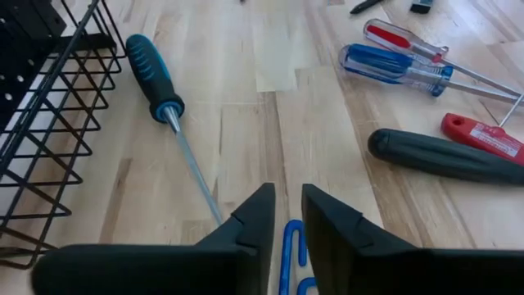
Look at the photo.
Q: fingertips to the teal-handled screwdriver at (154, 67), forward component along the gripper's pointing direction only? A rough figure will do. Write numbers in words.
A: eighteen centimetres
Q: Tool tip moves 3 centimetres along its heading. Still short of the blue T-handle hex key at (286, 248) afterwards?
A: yes
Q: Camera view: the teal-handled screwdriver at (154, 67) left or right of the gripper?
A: left
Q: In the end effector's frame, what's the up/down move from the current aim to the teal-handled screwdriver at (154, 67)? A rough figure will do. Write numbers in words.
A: up: four centimetres
